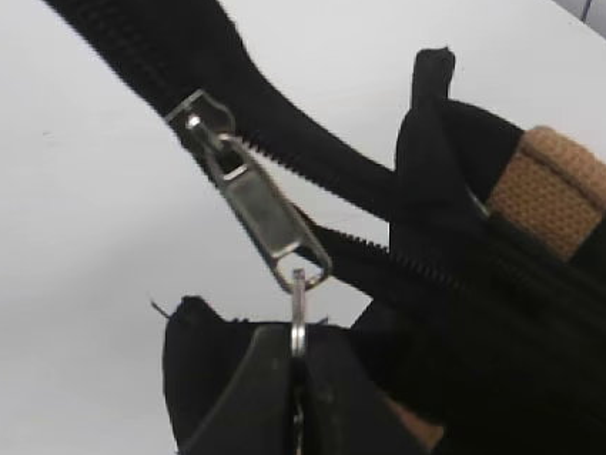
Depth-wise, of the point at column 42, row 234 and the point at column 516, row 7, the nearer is the point at column 42, row 234.
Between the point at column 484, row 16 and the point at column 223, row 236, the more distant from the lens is the point at column 484, row 16.
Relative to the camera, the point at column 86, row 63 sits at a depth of 43.3 cm.
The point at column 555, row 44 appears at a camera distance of 41.3 cm.
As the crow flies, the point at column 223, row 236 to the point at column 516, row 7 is 23.3 cm.
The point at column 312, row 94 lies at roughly 40.5 cm from the camera.
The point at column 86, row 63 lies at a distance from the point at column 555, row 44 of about 28.1 cm.
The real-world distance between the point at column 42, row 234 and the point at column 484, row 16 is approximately 28.7 cm.
